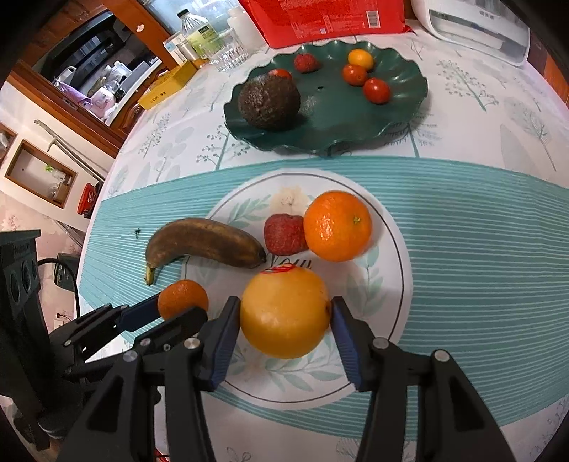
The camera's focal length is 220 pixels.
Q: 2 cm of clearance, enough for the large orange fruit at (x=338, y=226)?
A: No.
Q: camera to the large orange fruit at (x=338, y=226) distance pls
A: It's roughly 12.2 cm from the lens.
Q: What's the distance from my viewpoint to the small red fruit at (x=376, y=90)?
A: Somewhere near 16.0 cm.
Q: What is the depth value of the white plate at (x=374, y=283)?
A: Depth: 14.0 cm.
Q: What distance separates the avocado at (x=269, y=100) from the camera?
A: 16.7 cm.
